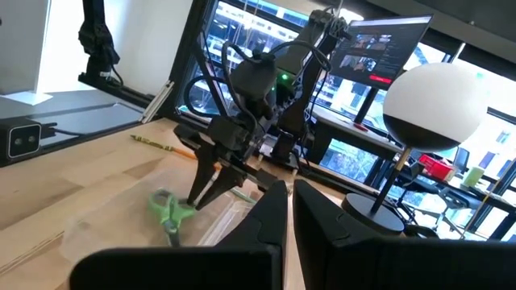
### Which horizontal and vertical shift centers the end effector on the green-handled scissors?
14.7 centimetres to the left, 17.2 centimetres down.

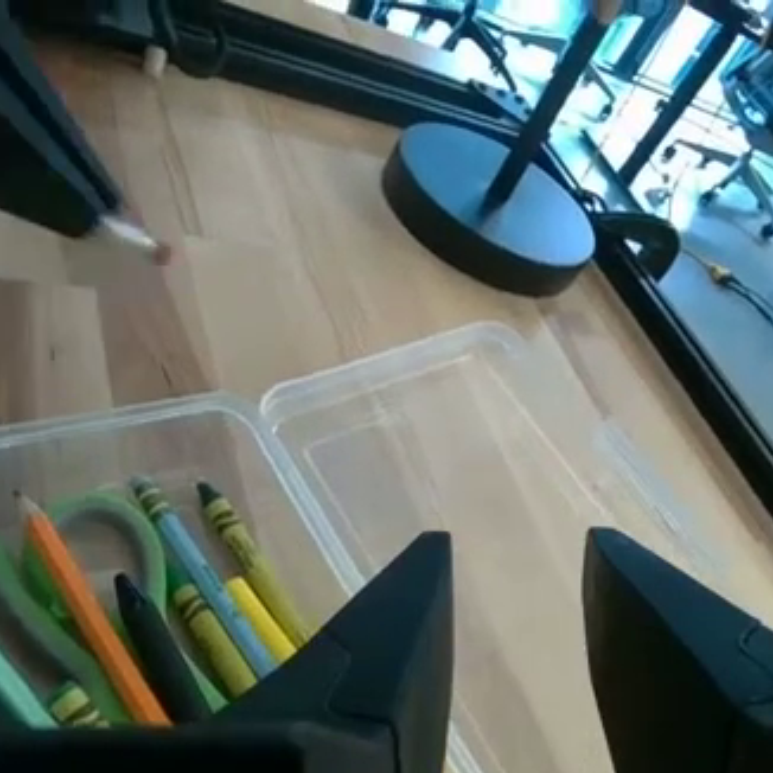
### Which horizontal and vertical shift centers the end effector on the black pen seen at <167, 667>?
8.7 centimetres to the left, 8.1 centimetres down.

